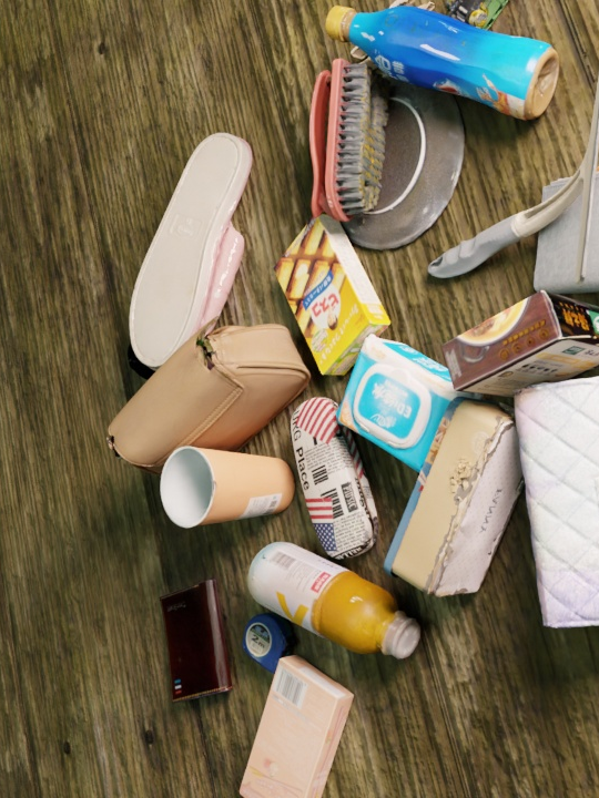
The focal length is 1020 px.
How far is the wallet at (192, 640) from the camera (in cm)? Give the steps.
Edges: (188, 588), (202, 696)
Real size ≈ 12.1 cm
Apparent size = √((202 − 188)² + (696 − 588)²) = 109 px
Depth = focal length × real size ÷ apparent size = 1020 × 12.1 ÷ 109 = 113.2 cm
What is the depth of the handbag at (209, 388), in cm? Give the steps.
Edges: (133, 465), (288, 328)
Real size ≈ 21.1 cm
Apparent size = √((288 − 133)² + (465 − 328)²) = 207 px
Depth = focal length × real size ÷ apparent size = 1020 × 21.1 ÷ 207 = 104.0 cm
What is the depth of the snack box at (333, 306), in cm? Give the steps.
Edges: (298, 233), (358, 354)
Real size ≈ 13.3 cm
Apparent size = √((358 − 298)² + (354 − 233)²) = 135 px
Depth = focal length × real size ÷ apparent size = 1020 × 13.3 ÷ 135 = 100.5 cm
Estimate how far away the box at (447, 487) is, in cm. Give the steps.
Edges: (501, 409), (426, 593)
Real size ≈ 17.1 cm
Apparent size = √((501 − 426)² + (593 − 409)²) = 199 px
Depth = focal length × real size ÷ apparent size = 1020 × 17.1 ÷ 199 = 87.6 cm
